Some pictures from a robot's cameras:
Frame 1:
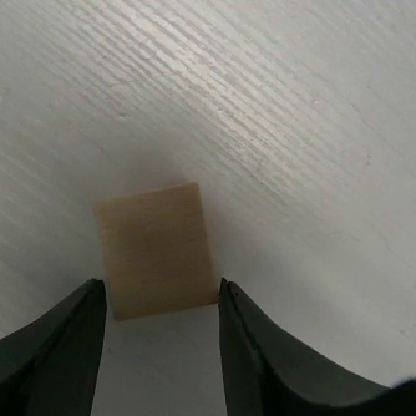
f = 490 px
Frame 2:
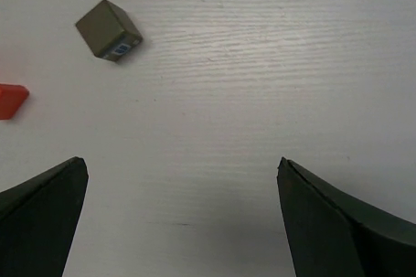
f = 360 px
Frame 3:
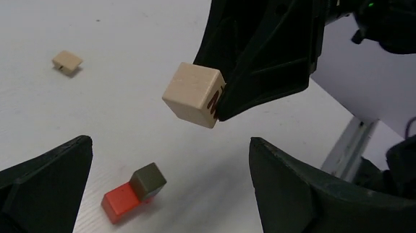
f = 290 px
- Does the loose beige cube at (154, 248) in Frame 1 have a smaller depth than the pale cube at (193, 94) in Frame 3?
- Yes.
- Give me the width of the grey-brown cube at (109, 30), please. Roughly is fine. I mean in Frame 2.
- 36 millimetres.
